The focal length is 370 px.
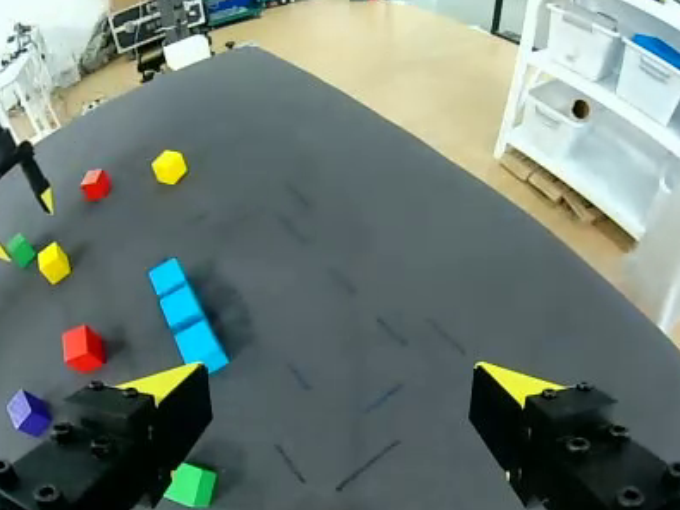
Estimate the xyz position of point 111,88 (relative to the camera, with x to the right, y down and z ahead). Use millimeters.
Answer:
(-2129, -1498, 2611)

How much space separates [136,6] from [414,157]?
12.359 feet

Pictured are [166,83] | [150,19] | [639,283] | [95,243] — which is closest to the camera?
[95,243]

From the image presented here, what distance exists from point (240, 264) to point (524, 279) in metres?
0.277

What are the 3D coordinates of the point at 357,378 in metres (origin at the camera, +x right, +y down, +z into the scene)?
(0.013, 0.097, 0.275)

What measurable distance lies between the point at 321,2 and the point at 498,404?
4.416 meters

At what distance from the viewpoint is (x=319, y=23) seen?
2875 millimetres

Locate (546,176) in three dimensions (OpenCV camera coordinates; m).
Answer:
(0.900, -0.338, 1.383)

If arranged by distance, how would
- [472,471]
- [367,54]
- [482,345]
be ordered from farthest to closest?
[367,54], [482,345], [472,471]

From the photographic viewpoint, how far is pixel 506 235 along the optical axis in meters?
0.355

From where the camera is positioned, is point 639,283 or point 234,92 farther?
point 639,283

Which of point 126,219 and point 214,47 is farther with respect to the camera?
point 214,47

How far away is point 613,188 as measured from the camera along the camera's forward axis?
45.79 inches

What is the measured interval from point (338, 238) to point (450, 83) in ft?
6.920

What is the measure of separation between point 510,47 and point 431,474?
3.355 metres

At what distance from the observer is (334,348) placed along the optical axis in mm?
291

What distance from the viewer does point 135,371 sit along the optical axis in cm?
27.9

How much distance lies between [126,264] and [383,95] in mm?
1916

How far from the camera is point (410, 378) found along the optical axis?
0.272 m

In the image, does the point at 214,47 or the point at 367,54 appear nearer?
the point at 367,54

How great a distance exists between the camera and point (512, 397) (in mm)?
81

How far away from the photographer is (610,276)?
112.1 cm

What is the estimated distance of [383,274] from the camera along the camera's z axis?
334 mm
